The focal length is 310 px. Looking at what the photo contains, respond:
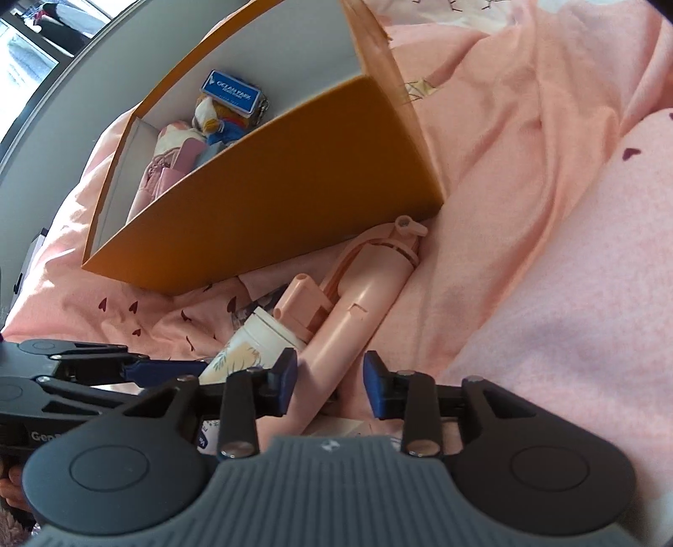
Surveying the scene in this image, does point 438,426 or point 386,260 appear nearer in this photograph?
point 438,426

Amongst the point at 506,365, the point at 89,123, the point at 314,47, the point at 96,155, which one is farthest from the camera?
the point at 89,123

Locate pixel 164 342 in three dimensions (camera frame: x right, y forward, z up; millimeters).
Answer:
(-162, 273, -57)

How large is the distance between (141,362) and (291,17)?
31.9 cm

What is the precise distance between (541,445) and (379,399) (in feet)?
0.182

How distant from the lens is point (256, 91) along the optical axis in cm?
28.4

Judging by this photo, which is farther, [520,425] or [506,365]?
[506,365]

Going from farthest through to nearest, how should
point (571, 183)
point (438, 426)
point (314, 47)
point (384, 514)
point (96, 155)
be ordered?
point (96, 155) > point (314, 47) > point (571, 183) > point (438, 426) > point (384, 514)

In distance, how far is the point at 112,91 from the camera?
1021 mm

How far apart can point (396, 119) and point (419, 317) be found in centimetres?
9.8

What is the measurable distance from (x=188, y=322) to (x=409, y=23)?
40.1 centimetres

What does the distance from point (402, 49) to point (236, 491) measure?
34.5 centimetres

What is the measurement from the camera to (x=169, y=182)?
8.75 inches

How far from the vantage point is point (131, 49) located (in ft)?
3.250

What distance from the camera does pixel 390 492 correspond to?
4.2cm

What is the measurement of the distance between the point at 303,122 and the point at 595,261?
11.9 centimetres

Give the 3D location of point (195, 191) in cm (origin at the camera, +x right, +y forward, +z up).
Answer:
(-7.2, 15.2, 4.9)

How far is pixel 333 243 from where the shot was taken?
0.729 feet

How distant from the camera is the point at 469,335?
0.138 meters

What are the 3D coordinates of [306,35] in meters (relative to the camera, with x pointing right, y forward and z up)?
(-0.024, 0.243, 0.247)

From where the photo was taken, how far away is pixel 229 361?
0.569 feet

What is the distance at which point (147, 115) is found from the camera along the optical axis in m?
0.308

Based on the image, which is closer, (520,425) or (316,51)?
(520,425)
